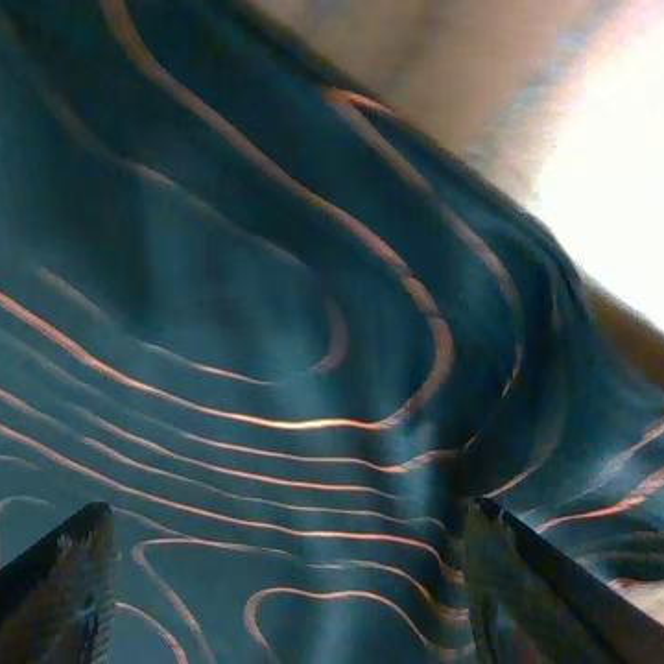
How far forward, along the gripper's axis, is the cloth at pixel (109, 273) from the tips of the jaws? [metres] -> The remaining forward travel before the fingers are even with the cloth at pixel (109, 273) is 0.033 metres.
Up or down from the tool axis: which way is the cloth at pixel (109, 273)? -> In the gripper's own frame, pointing straight at the cloth at pixel (109, 273) requires the gripper to move up.
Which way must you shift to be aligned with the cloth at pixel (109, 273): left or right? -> From the hand's current position, the cloth at pixel (109, 273) is to the left.
